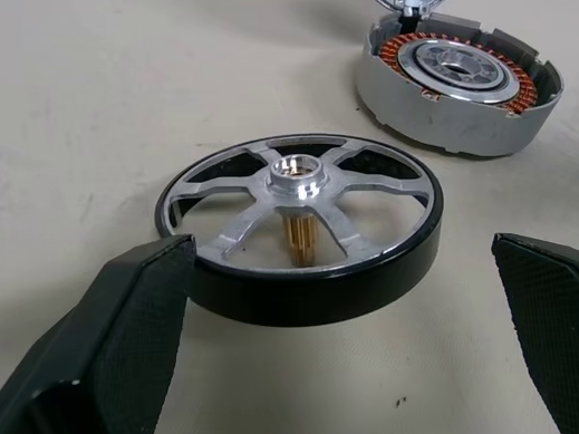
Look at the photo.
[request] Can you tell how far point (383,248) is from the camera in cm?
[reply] 10.7 centimetres
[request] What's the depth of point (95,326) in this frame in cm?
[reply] 6.3 centimetres
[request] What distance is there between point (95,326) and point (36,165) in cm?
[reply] 13.0 centimetres
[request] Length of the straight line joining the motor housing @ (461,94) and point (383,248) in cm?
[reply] 11.1 centimetres
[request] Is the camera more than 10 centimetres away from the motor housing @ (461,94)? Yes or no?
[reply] yes
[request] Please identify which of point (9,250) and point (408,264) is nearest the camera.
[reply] point (408,264)
